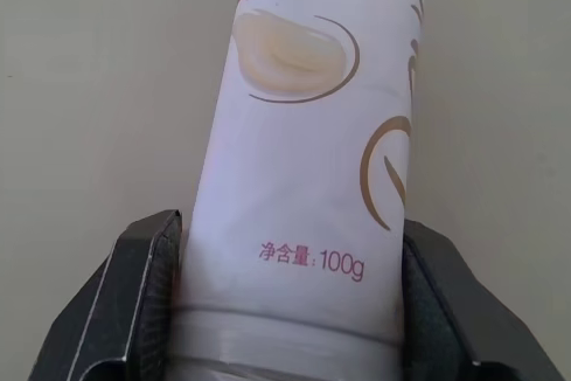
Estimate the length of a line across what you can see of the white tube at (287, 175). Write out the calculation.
True size ≈ 3.7 cm
Opposite edges: (203, 171), (404, 182)
Size in the image = √((404 − 203)² + (182 − 171)²) = 201 px
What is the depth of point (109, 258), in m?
0.074
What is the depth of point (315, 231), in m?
0.076
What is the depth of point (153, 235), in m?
0.080
